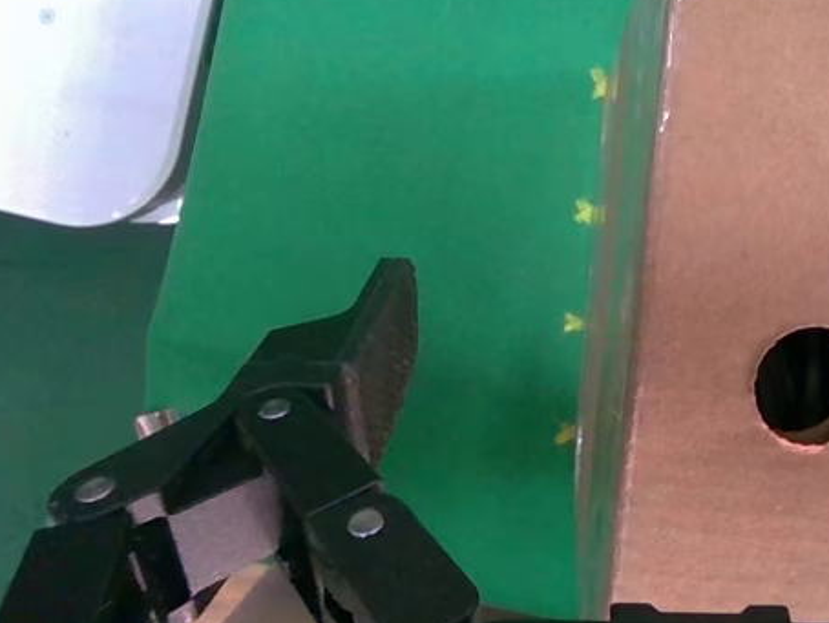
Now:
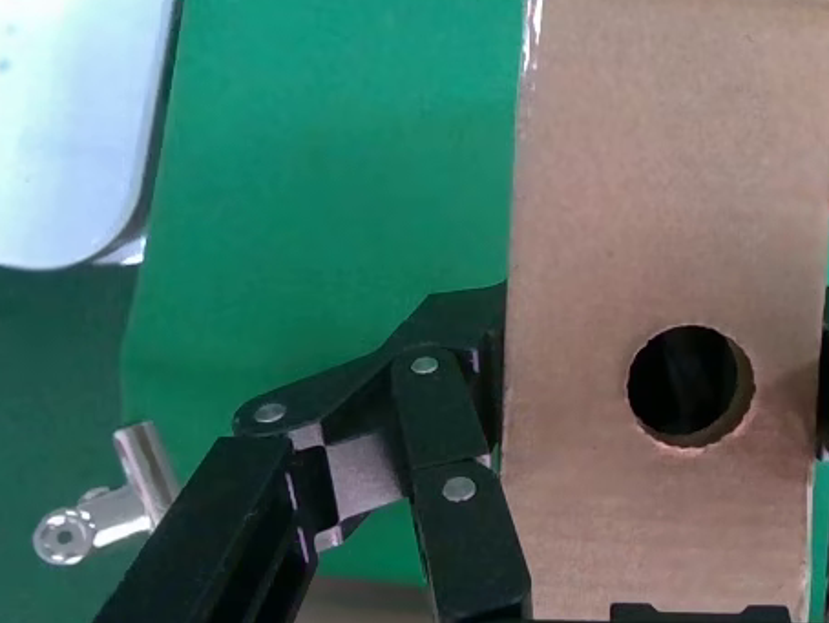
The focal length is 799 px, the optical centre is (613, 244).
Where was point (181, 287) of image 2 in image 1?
[215, 260]
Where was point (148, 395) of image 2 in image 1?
[175, 378]
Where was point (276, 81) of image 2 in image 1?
[328, 44]
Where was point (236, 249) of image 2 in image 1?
[275, 223]
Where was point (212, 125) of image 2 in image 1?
[257, 88]
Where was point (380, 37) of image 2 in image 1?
[443, 2]
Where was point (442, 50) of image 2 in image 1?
[509, 20]
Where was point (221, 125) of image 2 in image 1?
[267, 88]
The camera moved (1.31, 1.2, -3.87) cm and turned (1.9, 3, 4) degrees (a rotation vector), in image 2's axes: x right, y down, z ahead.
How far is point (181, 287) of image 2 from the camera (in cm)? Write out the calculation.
In image 1: (215, 260)
Lens distortion: small
Without the rotation = (215, 260) rotated by (-1.9, -3, -4) degrees = (164, 317)
Parallax in y = 317 − 287 = 30 px
Pixels from centre = 317 − 244 = 73 px
Depth = (focal length × move down − pixels from centre × move ahead) ÷ parallax = (799 × 1.2 − 73 × (-3.87)) ÷ 30 = (958.8 − (-282.51)) ÷ 30 = 1241.31 ÷ 30 = 41.4 cm
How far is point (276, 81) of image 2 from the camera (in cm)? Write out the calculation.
In image 1: (328, 44)
Lens distortion: small
Without the rotation = (328, 44) rotated by (-1.9, -3, -4) degrees = (270, 90)
Parallax in y = 90 − 81 = 9 px, too small to triangulate
Estimated depth ≈ 41.6 cm
